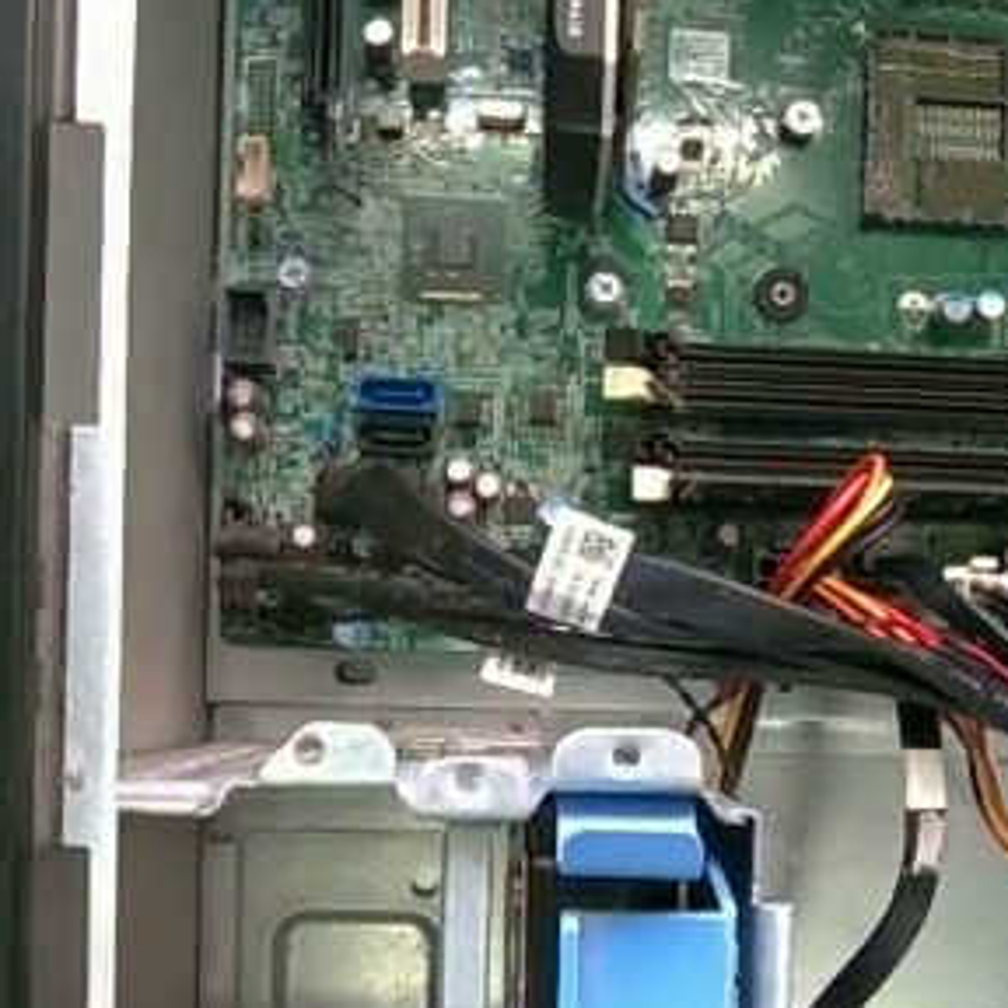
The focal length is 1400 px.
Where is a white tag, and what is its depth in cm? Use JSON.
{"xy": [586, 551], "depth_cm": 22.7}
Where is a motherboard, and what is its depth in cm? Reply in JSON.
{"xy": [656, 169], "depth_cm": 29.9}
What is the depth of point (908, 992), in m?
0.325
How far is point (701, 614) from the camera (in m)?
0.231
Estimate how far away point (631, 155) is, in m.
0.299
